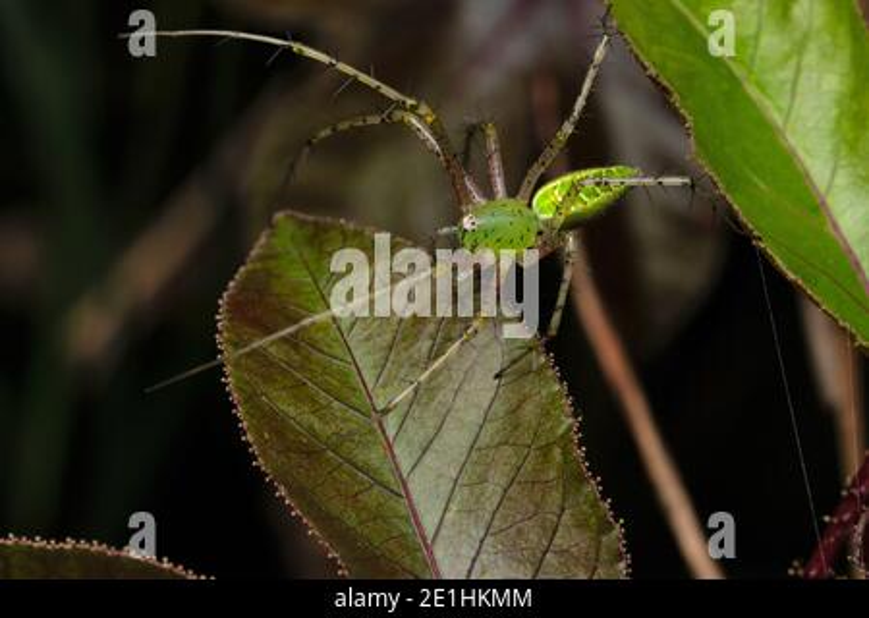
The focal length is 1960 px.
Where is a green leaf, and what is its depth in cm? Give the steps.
Location: (421, 452)
Endpoints: (228, 290), (618, 576)
Apparent size = sqrt((618 - 228)^2 + (576 - 290)^2) = 484 px
Actual size ≈ 3.4 cm
Distance from the camera = focal length * actual size / apparent size = 1960 * 3.4 / 484 = 13.8 cm
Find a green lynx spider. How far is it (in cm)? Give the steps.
Location: (479, 211)
Endpoints: (140, 33), (688, 184)
Apparent size = sqrt((688 - 140)^2 + (184 - 33)^2) = 568 px
Actual size ≈ 5.5 cm
Distance from the camera = focal length * actual size / apparent size = 1960 * 5.5 / 568 = 19.0 cm
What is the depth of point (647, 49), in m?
0.138
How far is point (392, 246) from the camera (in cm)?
14.5
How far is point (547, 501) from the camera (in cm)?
13.6
